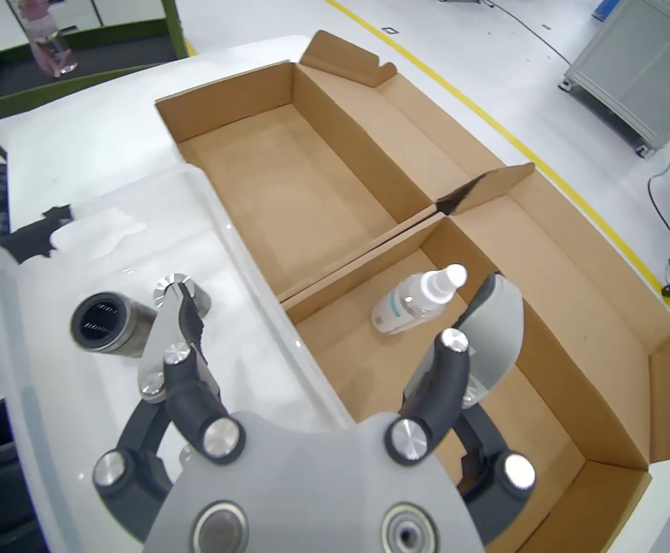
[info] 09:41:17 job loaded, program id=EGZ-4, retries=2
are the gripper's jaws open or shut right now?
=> they're open
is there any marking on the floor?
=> yes, there's a long yellow line running across it.
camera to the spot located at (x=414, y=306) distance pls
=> Approximately 19.6cm
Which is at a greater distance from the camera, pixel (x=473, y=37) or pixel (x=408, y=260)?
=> Pixel (x=473, y=37)
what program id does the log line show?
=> the program id is EGZ-4.
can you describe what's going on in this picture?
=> a grey two-fingered gripper is held over a white table in a room with a pale floor. on the right is an open cardboard box with a small clear bottle in it, and on the left is a translucent plastic tub with a couple of metallic cylindrical parts. there's also a grey cabinet on wheels and a green-edged shelf or cart in the background.
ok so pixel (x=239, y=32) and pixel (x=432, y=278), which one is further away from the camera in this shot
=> Pixel (x=239, y=32)
